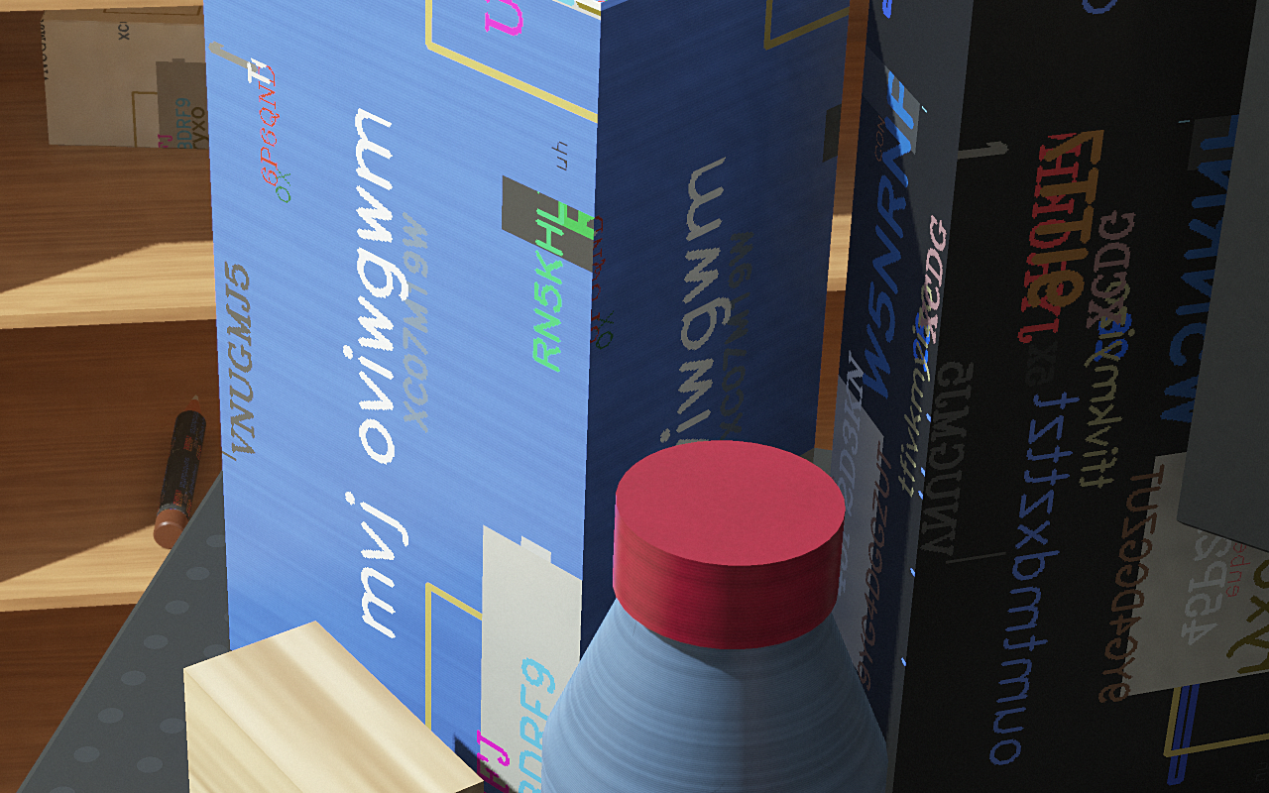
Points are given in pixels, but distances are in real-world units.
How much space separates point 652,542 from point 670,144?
106 millimetres

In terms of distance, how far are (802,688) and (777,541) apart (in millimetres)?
22

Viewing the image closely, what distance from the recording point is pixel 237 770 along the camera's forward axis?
19.71 inches

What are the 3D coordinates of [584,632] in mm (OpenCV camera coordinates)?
(-8, 40, 501)

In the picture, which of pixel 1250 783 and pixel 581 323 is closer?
pixel 581 323

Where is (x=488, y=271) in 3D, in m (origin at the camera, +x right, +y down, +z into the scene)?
(-0.024, -0.020, 0.482)

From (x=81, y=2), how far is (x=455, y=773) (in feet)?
3.184

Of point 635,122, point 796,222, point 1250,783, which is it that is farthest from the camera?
point 1250,783

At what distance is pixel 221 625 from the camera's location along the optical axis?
0.587 meters

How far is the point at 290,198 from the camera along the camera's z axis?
512 millimetres

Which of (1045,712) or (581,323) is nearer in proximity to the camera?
(581,323)

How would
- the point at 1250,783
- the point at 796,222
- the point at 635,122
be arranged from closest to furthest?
the point at 635,122, the point at 796,222, the point at 1250,783

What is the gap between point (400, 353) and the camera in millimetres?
506

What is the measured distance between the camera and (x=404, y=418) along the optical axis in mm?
512

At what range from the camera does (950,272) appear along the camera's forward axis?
1.521 feet

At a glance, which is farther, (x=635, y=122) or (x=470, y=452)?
(x=470, y=452)

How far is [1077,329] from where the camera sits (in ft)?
1.565

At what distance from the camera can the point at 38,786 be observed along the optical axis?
1.777 ft

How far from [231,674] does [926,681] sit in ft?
0.388

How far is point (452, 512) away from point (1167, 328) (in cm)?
12.5

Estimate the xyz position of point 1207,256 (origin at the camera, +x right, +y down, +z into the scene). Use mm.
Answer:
(92, -23, 478)

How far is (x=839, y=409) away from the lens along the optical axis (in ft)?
1.696

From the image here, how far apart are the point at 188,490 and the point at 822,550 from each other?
4.193 ft
